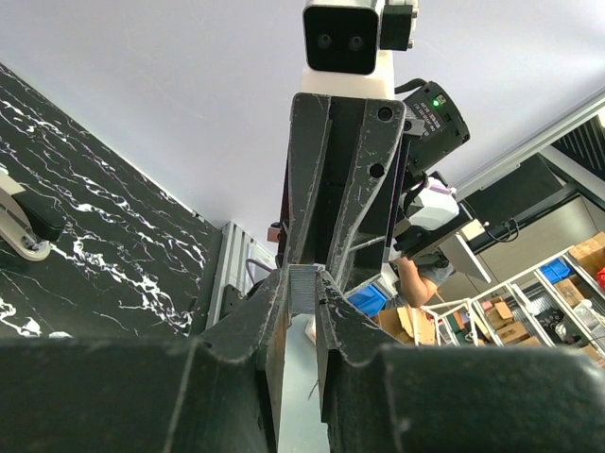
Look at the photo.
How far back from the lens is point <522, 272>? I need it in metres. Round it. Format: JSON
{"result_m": 3.72}
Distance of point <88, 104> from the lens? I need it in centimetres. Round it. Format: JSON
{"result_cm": 70}
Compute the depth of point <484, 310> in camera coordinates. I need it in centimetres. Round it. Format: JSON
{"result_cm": 384}
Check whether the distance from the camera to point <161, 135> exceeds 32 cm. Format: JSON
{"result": true}
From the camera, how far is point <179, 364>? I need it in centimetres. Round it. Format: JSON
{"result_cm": 4}
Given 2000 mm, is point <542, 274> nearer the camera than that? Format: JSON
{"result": false}
